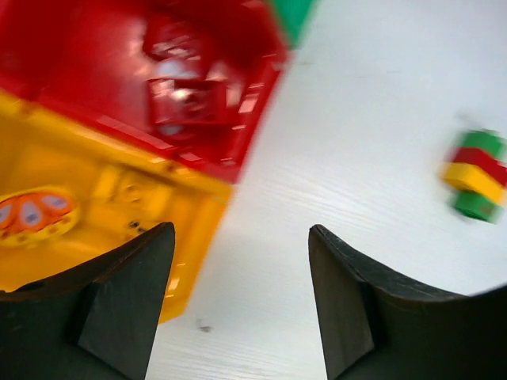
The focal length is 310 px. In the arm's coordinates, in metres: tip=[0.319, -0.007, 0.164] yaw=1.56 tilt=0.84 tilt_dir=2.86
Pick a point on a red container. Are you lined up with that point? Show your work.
Red container: at (83, 58)
Spot straight below the gripper: (207, 206)
Gap right in the picture ≈ -0.092 m
Gap up in the picture ≈ 0.115 m
Picture right, in the arm's axes = (cos(yaw), sin(yaw)) = (cos(1.56), sin(1.56)) = (0.011, 1.000)
Picture up, in the arm's axes = (-sin(yaw), cos(yaw)) = (-1.000, 0.011)
Move = gap right × picture right + gap up × picture up = -0.092 × (0.011, 1.000) + 0.115 × (-1.000, 0.011) = (-0.116, -0.091) m
Goal = tip + move = (0.319, -0.007) + (-0.116, -0.091) = (0.203, -0.098) m
Length of the move = √((-0.116)² + (-0.091)²) = 0.147 m
Lined up (within 0.02 m)? 0.147 ≥ 0.02, so no
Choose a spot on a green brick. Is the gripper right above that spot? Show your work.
Green brick: at (472, 205)
Spot straight below the gripper: (207, 206)
Gap right in the picture ≈ 0.280 m
Gap up in the picture ≈ -0.007 m
Picture right, in the arm's axes = (cos(yaw), sin(yaw)) = (cos(1.56), sin(1.56)) = (0.011, 1.000)
Picture up, in the arm's axes = (-sin(yaw), cos(yaw)) = (-1.000, 0.011)
Move = gap right × picture right + gap up × picture up = 0.280 × (0.011, 1.000) + (-0.007) × (-1.000, 0.011) = (0.010, 0.280) m
Goal = tip + move = (0.319, -0.007) + (0.010, 0.280) = (0.329, 0.273) m
Length of the move = √(0.010² + 0.280²) = 0.280 m
Lined up (within 0.02 m)? 0.280 ≥ 0.02, so no
